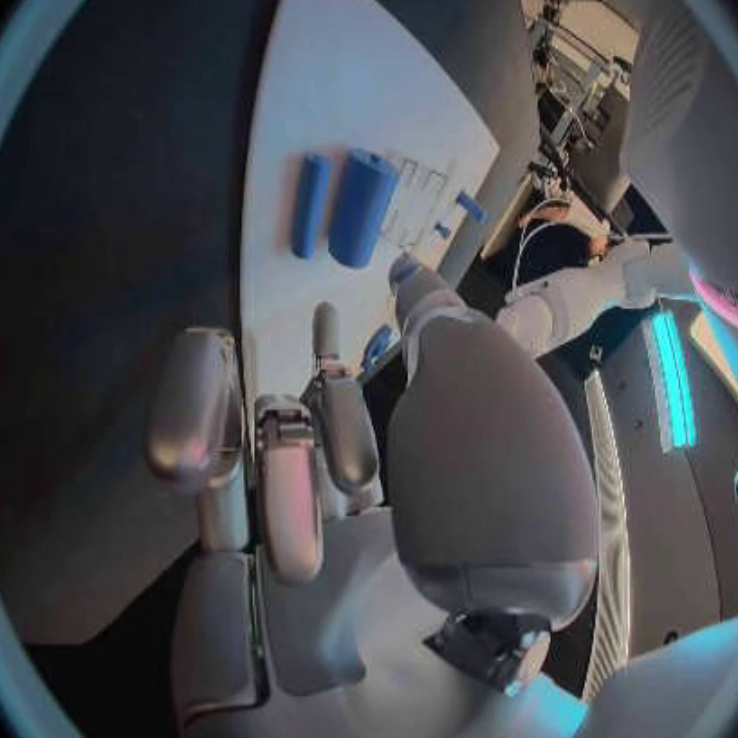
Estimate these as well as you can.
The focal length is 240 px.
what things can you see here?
there's a robot hand, a white tabletop, blue cylinders, some smaller blue pieces, a glowing cyan light and some cables.
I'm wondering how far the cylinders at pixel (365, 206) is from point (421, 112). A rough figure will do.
Around 3 inches, point to point.
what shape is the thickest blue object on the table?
a cylinder
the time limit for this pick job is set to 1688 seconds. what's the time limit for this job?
the time limit is 1688 seconds.
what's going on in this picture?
a robot hand is held near a white table that has some blue objects on it, with robot parts and cables in the background.
